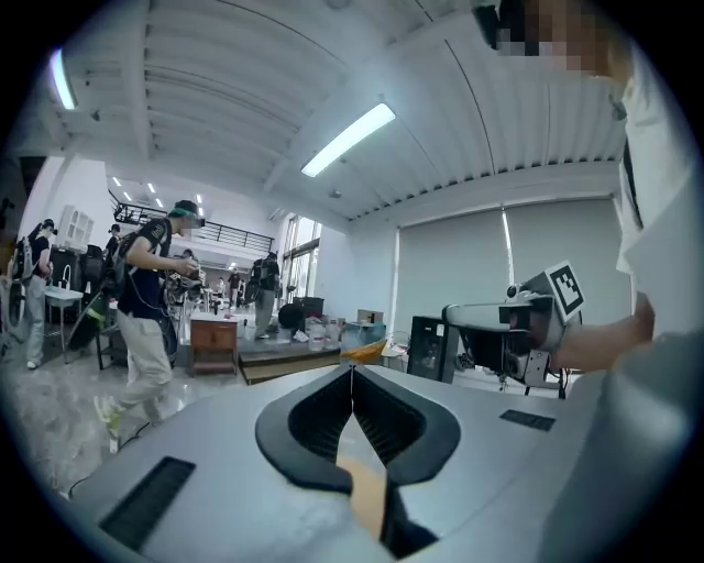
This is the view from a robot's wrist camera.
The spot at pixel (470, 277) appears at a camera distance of 2.10 meters.
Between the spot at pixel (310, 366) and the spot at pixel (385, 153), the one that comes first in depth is the spot at pixel (385, 153).
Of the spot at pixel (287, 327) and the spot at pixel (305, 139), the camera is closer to the spot at pixel (305, 139).
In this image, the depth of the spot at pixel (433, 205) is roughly 2.39 meters.
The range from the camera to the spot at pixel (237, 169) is 1.97 meters.
